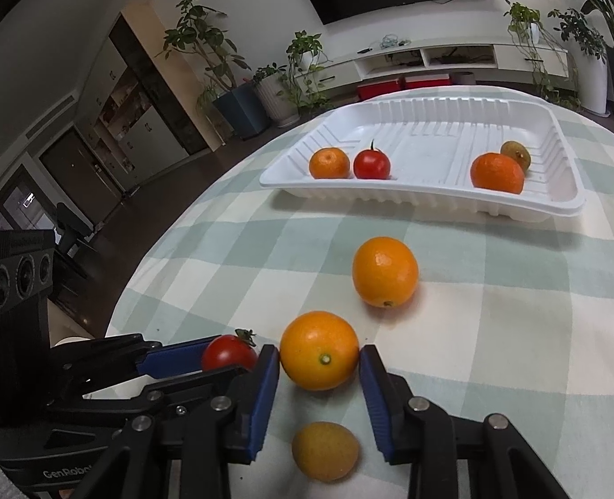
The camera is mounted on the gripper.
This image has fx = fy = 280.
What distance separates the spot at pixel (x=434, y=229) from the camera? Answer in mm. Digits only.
167

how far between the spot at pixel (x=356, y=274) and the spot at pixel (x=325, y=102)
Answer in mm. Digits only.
2279

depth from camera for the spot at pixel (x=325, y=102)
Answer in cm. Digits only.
204.0

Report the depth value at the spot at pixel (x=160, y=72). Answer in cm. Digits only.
219.2

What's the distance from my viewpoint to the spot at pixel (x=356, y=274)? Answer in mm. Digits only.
135

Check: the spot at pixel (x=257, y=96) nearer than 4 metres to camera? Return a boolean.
True

